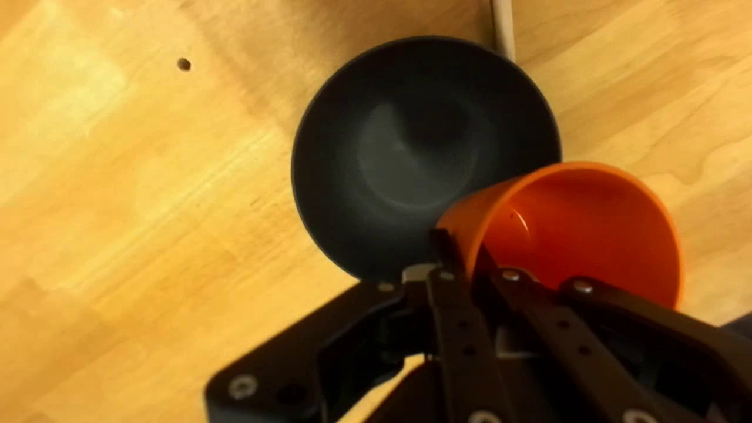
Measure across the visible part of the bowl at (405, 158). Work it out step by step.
True size ≈ 16.5 cm
Edge pixels: (305, 226), (514, 65)
Apparent size = √((514 - 305)² + (226 - 65)²) = 264 px
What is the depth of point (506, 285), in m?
0.125
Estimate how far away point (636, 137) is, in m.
0.328
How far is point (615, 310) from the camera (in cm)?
11.0
